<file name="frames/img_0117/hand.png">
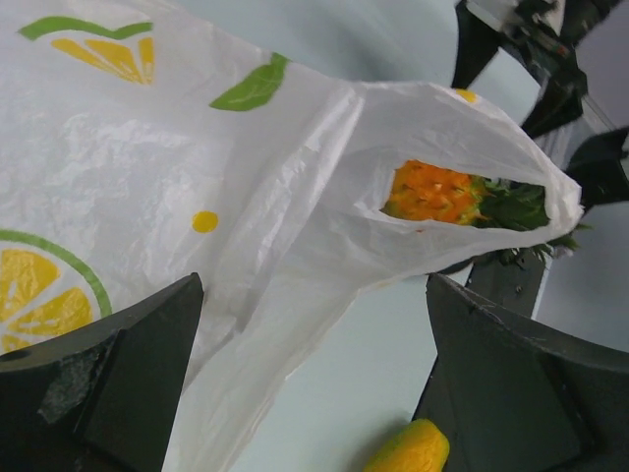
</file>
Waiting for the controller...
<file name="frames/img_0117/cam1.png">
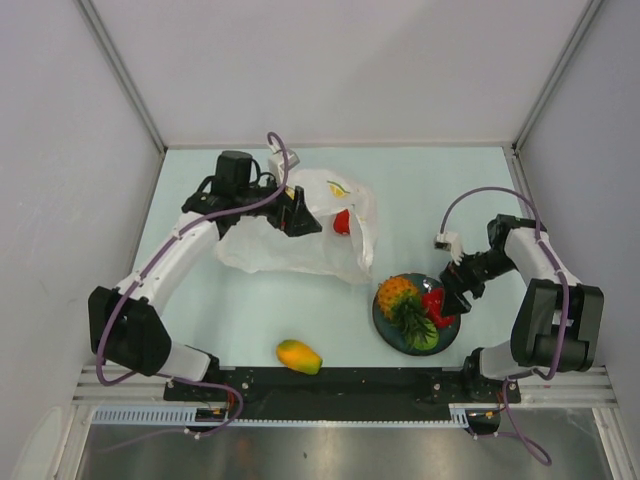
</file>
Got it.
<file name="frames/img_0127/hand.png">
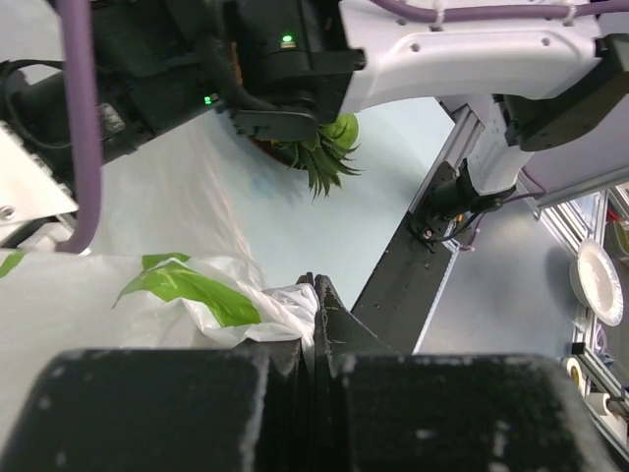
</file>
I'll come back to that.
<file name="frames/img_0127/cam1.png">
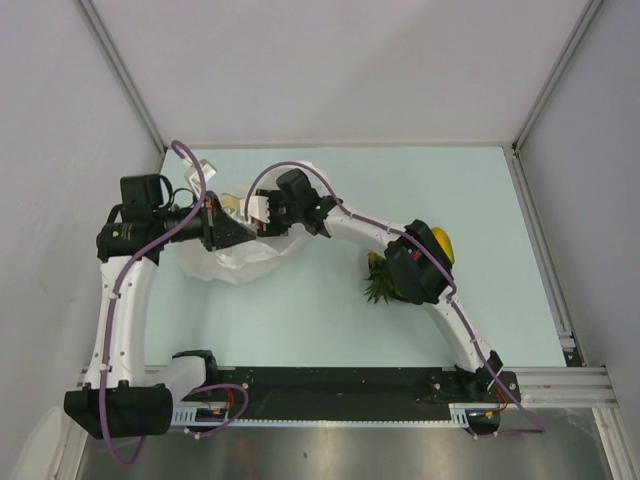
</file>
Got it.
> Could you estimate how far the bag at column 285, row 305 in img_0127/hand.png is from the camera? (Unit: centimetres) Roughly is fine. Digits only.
11
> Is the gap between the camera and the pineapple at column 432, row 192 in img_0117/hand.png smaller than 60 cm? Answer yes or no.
yes
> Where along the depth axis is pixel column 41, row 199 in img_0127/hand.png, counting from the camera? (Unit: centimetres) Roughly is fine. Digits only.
17
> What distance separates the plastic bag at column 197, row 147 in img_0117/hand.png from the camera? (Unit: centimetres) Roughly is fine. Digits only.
31
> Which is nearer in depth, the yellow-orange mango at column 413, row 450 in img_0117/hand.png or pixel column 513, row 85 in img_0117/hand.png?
yellow-orange mango at column 413, row 450 in img_0117/hand.png
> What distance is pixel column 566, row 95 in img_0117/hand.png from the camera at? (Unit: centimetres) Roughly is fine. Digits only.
33
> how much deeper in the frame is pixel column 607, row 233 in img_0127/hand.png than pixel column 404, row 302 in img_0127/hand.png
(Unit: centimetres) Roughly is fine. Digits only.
51
